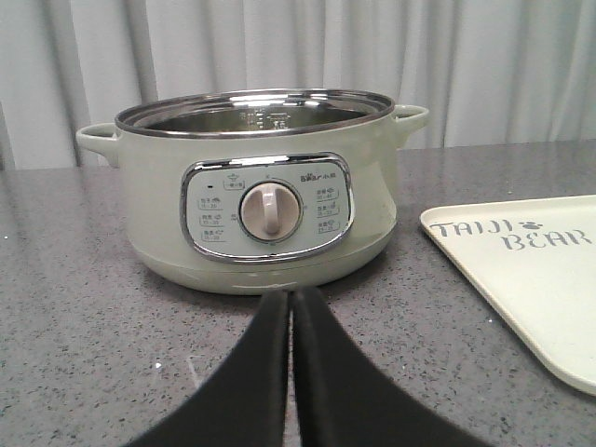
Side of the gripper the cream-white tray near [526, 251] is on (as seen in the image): right
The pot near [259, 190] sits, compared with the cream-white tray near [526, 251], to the left in the photo.
